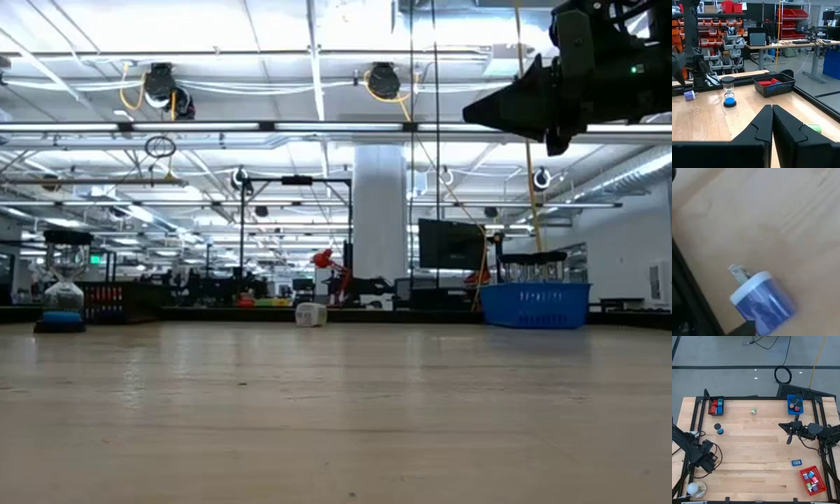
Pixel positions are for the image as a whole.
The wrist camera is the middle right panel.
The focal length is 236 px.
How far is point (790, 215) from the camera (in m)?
0.166
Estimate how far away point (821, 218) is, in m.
0.159
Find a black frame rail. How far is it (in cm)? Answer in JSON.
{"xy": [686, 299], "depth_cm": 15.0}
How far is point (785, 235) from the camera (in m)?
0.170
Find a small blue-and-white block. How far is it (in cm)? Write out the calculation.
Position in the image: (761, 305)
Endpoints: (738, 310), (775, 280)
Size in the image = sqrt((775 - 738)**2 + (310 - 280)**2) = 48 px
Physical size ~ 3.3 cm
Distance = focal length * physical size / size in the image = 236 * 3.3 / 48 = 16.2 cm
